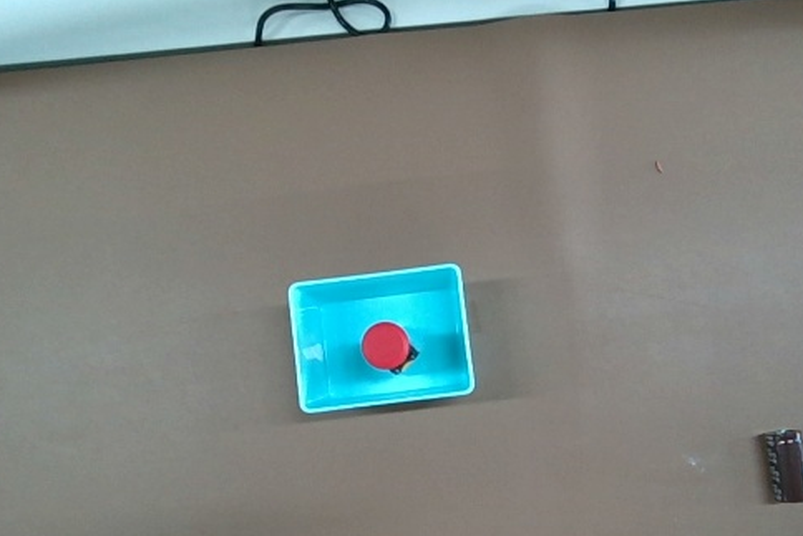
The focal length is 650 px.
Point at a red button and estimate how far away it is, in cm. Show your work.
Pixel: (384, 347)
Opposite edges: (362, 345), (410, 345)
Span in the image = 410 - 362 = 48 px
True span ≈ 3.9 cm
Distance from the camera = focal length · true span / span in the image = 650 · 3.9 / 48 = 52.8 cm
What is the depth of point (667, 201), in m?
0.601
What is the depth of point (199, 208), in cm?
60.9
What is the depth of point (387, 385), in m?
0.598
